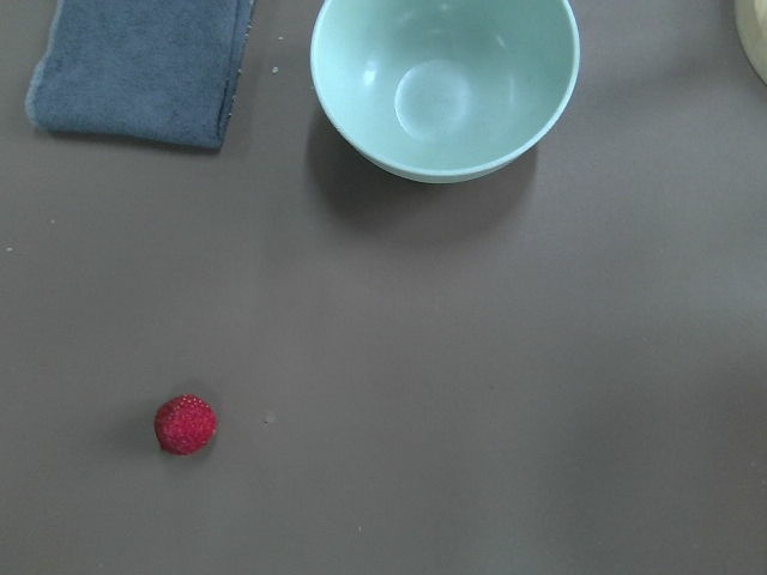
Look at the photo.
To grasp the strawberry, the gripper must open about 3.1 centimetres.
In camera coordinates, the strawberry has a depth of 28.4 centimetres.
